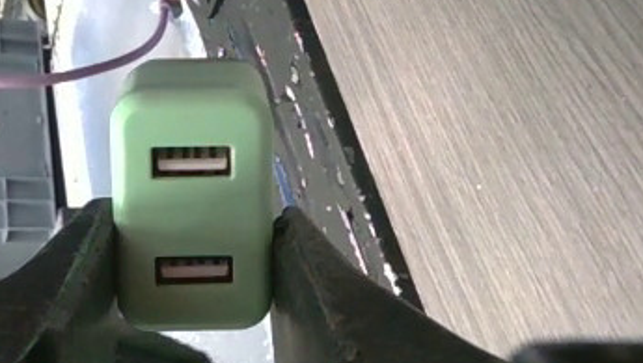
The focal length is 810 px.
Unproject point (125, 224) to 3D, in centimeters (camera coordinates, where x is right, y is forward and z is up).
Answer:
(-3.1, 12.4, -0.7)

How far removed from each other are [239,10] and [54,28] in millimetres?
688

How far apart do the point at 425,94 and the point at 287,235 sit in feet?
0.726

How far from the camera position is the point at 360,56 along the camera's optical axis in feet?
1.235

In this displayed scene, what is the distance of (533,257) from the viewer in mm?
284

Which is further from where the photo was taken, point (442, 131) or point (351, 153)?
point (351, 153)

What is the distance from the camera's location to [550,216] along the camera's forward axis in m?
0.276

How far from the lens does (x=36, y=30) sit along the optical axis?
1.288m

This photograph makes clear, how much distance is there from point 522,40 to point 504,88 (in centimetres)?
1.8

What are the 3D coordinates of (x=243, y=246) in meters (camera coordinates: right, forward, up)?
(-0.013, 0.127, -0.010)

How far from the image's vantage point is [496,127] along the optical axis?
0.298 meters

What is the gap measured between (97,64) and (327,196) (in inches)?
19.42

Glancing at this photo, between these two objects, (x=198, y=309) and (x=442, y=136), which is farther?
(x=442, y=136)

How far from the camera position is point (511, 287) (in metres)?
0.294

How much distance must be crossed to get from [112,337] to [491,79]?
210 mm

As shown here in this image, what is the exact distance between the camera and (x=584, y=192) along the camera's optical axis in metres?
0.263

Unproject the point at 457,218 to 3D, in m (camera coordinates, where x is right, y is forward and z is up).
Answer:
(0.051, 0.320, -0.014)

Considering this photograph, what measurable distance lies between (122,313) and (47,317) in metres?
0.041

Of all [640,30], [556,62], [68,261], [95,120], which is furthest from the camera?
[95,120]

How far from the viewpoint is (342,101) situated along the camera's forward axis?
0.405 meters

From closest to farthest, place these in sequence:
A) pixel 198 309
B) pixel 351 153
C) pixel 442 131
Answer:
pixel 198 309, pixel 442 131, pixel 351 153

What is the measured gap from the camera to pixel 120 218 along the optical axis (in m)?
0.124

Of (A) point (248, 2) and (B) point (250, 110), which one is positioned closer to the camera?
(B) point (250, 110)
